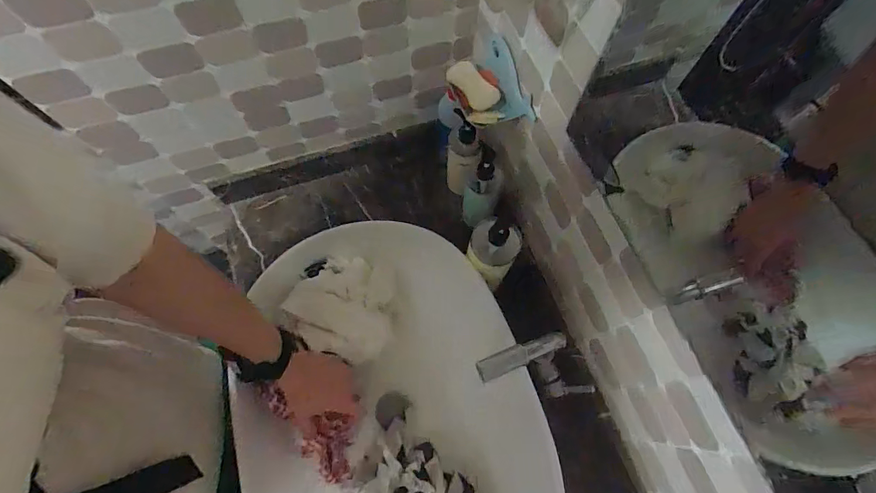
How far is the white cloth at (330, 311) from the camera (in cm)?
67.4
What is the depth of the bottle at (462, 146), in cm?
75.1
